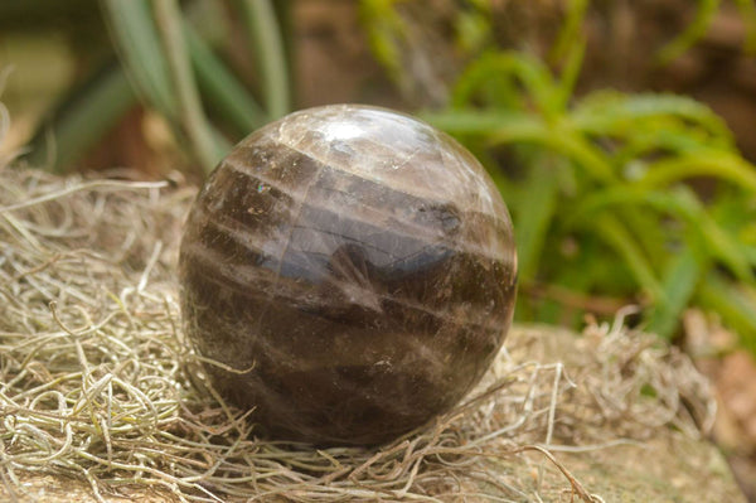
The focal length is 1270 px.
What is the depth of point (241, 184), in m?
0.291
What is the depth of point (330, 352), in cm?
28.4
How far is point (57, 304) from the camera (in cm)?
32.6
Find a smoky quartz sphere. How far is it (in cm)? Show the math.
Location: (348, 274)
Opposite edges: (255, 433), (436, 130)
Span in pixels = sqrt((436 - 255)**2 + (433 - 130)**2) = 353 px
Real span ~ 8.0 cm
Distance from the camera = focal length * real span / span in pixels = 1270 * 8.0 / 353 = 28.8 cm
